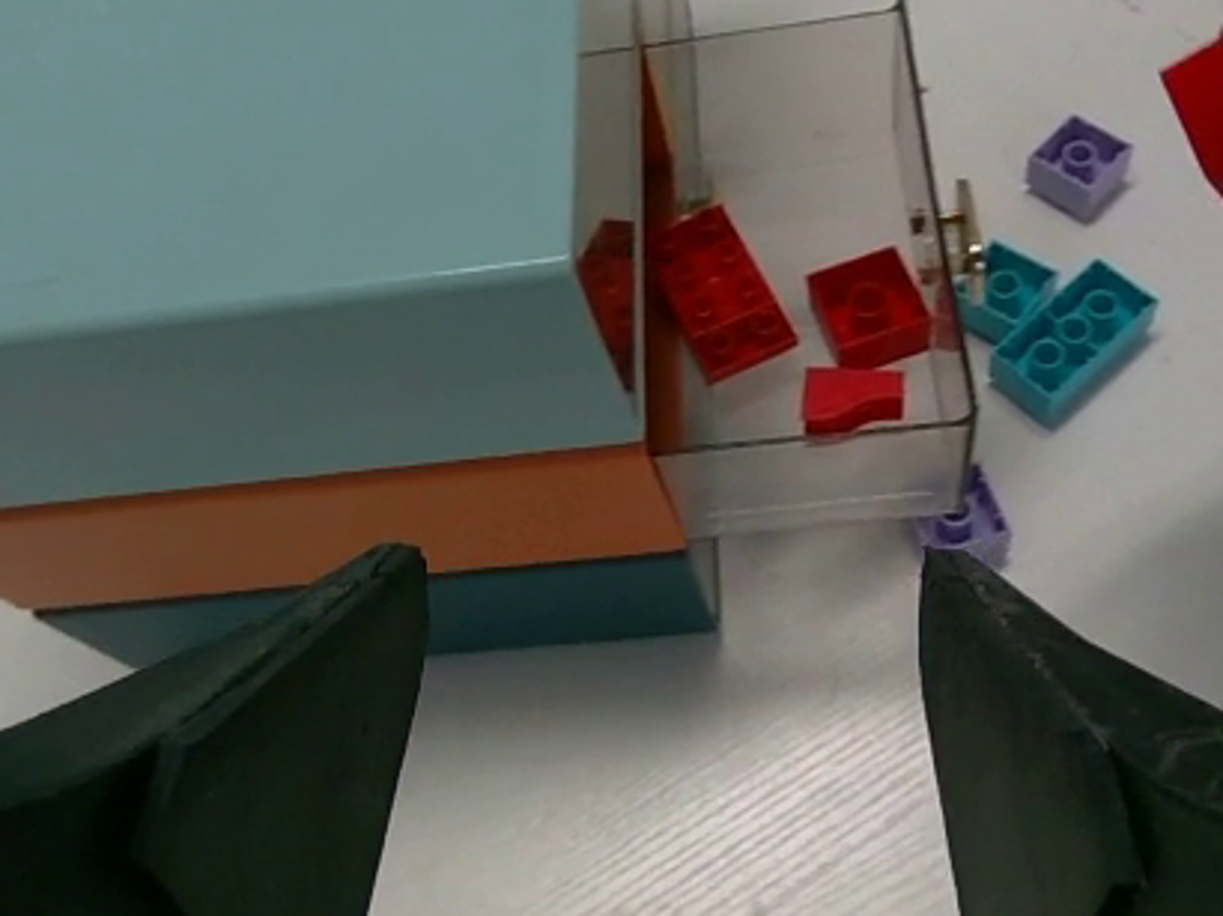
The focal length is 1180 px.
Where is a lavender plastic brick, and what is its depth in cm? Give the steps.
Location: (1078, 168)
Opposite edges: (1040, 146), (1118, 190)
Size in pixels = sqrt((1118 - 1040)^2 + (190 - 146)^2) = 90 px
Actual size ≈ 3.9 cm
Depth = focal length * actual size / size in pixels = 1180 * 3.9 / 90 = 51.1 cm
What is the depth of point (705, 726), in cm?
43.1
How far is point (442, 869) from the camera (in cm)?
41.9
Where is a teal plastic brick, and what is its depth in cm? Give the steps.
Location: (1072, 341)
Opposite edges: (1039, 307), (1106, 374)
Size in pixels = sqrt((1106 - 1039)^2 + (374 - 307)^2) = 95 px
Actual size ≈ 3.8 cm
Depth = focal length * actual size / size in pixels = 1180 * 3.8 / 95 = 47.2 cm
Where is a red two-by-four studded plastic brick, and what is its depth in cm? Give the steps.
Location: (714, 287)
Opposite edges: (676, 316), (760, 271)
Size in pixels = sqrt((760 - 676)^2 + (316 - 271)^2) = 95 px
Actual size ≈ 3.1 cm
Depth = focal length * actual size / size in pixels = 1180 * 3.1 / 95 = 38.5 cm
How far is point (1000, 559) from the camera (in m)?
0.439
